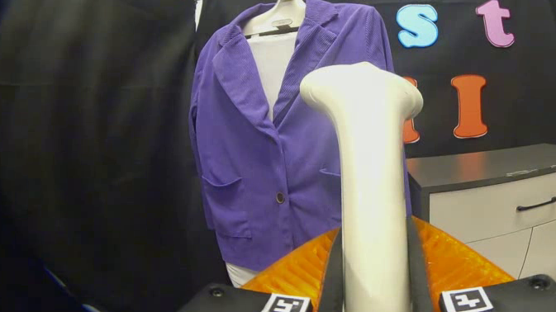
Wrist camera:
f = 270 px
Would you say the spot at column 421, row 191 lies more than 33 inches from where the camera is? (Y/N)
N
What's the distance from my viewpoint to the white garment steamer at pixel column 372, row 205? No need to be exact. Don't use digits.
five inches
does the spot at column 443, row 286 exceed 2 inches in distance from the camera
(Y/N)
Y
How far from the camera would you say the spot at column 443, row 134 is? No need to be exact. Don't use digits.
thirty-eight inches
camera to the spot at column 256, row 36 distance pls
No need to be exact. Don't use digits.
twenty-two inches
